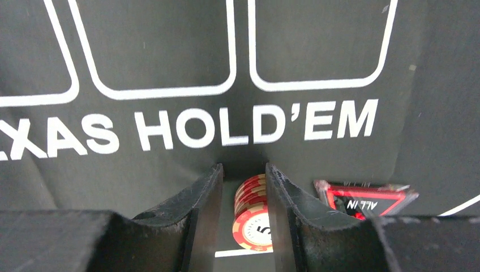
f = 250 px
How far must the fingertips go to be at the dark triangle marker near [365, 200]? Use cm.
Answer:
about 8.5cm
